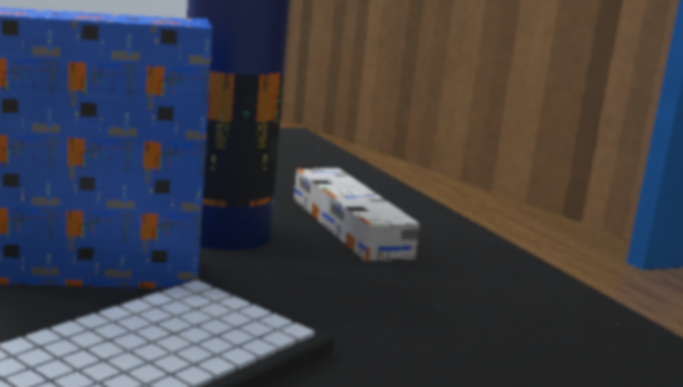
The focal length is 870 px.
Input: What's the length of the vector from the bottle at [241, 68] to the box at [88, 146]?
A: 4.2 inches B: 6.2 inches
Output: B
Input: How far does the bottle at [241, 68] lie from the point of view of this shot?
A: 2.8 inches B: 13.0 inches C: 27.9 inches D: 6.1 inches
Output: C
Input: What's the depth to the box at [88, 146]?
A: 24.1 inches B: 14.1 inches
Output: A
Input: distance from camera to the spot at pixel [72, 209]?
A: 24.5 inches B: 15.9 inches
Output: A
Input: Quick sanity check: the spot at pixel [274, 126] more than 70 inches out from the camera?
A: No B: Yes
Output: A
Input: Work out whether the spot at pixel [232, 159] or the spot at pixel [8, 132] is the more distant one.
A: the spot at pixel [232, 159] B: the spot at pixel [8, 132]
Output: A
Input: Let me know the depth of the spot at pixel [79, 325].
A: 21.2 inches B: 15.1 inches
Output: A
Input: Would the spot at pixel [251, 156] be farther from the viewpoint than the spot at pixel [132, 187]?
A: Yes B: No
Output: A
